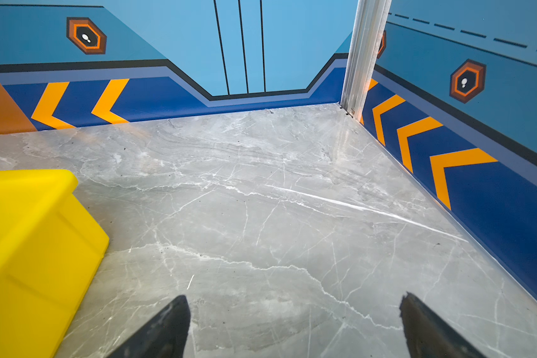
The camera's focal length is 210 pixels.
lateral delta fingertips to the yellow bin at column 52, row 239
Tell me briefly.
About 16.2 cm to the left.
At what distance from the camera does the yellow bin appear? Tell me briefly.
Maybe 14.3 cm.
